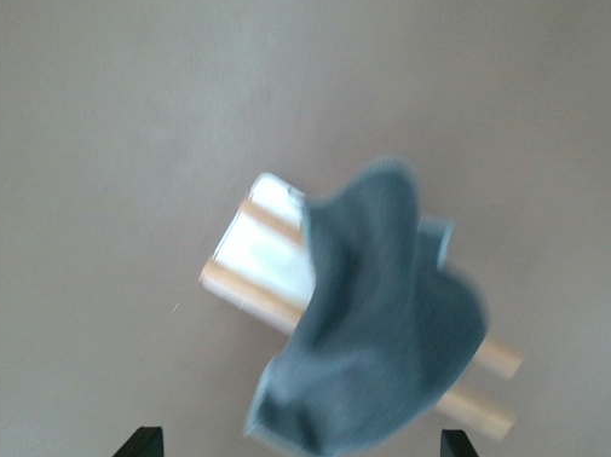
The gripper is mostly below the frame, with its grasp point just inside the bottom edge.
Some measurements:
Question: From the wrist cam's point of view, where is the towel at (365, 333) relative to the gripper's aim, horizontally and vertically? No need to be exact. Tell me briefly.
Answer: That's 3 cm right and 1 cm up.

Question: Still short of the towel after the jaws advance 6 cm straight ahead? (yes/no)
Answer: Yes

